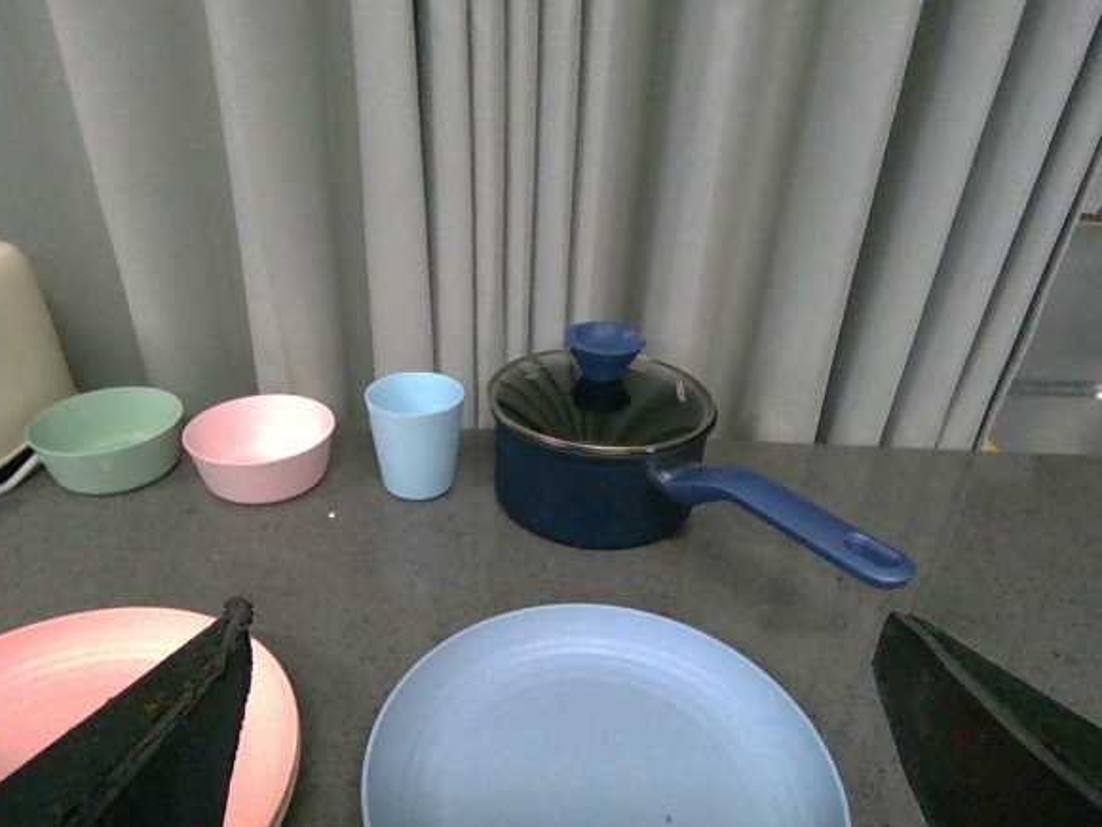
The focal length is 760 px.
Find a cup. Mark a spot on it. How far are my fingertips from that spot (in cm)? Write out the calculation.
Where the fingertips would meet: at (554, 635), depth ≈ 10.0 cm
Cup: at (415, 480), depth ≈ 59.7 cm
Ahead = object depth − fingertip depth = 59.7 − 10.0 = 49.7 cm
Right of the fingertips ≈ -7.0 cm
Down from the fingertips ≈ -1.1 cm
Distance = √(ahead² + right² + down²) = √(49.7² + (-7.0)² + (-1.1)²) = 50.2 cm
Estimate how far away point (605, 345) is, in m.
0.536
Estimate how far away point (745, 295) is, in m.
0.668
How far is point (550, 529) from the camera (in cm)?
55.6
